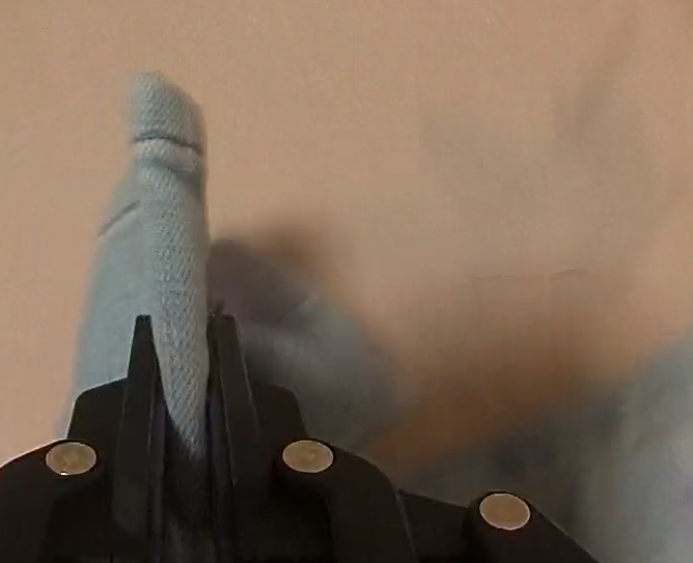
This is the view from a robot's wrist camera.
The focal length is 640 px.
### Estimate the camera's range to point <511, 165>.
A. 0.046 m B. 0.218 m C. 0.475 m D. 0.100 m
B.

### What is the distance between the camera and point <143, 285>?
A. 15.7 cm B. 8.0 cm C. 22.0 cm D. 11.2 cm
D.

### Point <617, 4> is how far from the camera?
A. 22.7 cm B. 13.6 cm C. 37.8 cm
A.

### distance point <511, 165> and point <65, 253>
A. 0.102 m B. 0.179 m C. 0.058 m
B.

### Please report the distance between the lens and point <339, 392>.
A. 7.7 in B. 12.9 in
A.

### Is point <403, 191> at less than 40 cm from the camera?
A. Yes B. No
A.

